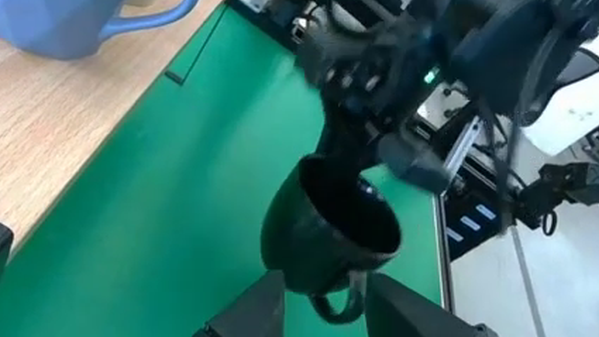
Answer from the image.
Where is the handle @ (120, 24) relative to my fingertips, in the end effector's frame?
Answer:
left 0.103 m, then up 0.067 m, then forward 0.178 m
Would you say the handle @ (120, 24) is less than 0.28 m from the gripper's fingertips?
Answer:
yep
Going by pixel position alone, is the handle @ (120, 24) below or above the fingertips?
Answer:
above
